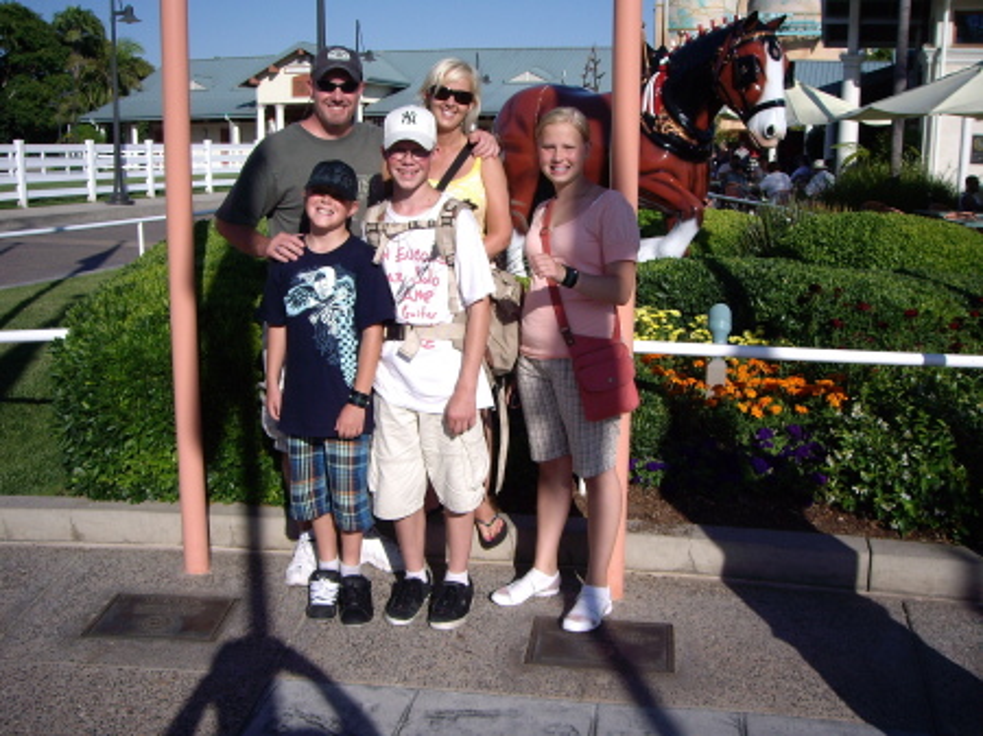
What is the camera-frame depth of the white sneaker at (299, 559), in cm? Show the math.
Edges: (309, 532), (290, 585)
Real size across the line of sight ≈ 21.2 cm
Size in pixels = √((309 − 290)² + (585 − 532)²) = 56 px
Focal length ≈ 1080 px
Depth = focal length × real size ÷ size in pixels = 1080 × 21.2 ÷ 56 = 408.9 cm
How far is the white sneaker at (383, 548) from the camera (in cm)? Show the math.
Edges: (377, 529), (377, 569)
Real size across the line of sight ≈ 15.3 cm
Size in pixels = 569 − 529 = 40 px
Depth = focal length × real size ÷ size in pixels = 1080 × 15.3 ÷ 40 = 413.1 cm
